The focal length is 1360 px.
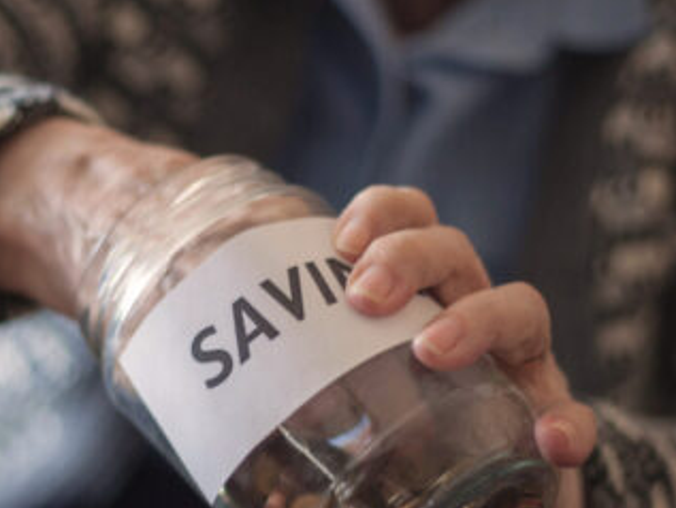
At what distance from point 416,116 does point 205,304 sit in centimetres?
52

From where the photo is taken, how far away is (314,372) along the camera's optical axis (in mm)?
344

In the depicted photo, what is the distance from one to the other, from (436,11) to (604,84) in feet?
0.43

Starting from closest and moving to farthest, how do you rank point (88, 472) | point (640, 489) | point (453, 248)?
point (453, 248) → point (640, 489) → point (88, 472)

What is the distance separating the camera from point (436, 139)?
2.79ft

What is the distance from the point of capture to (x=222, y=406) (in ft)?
1.14

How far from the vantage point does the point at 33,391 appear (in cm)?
86

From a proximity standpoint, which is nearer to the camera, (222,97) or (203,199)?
(203,199)

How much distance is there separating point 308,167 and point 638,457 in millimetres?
377

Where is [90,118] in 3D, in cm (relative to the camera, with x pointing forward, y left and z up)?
(52, 10, 5)

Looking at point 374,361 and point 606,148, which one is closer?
point 374,361

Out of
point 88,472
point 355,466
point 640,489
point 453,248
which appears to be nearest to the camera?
point 355,466

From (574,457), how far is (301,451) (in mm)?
94

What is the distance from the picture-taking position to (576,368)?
806mm

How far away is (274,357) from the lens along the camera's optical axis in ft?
1.13

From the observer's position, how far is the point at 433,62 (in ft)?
2.80

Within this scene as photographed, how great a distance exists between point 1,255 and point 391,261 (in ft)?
0.67

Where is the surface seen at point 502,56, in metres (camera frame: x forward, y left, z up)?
(0.84, -0.10, 0.12)

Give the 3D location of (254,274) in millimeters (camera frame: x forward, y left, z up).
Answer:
(360, 22, -5)

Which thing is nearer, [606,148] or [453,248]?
[453,248]

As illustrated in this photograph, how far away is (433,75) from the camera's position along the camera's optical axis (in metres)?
0.86

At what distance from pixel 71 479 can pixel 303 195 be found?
435 millimetres

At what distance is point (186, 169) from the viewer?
43cm
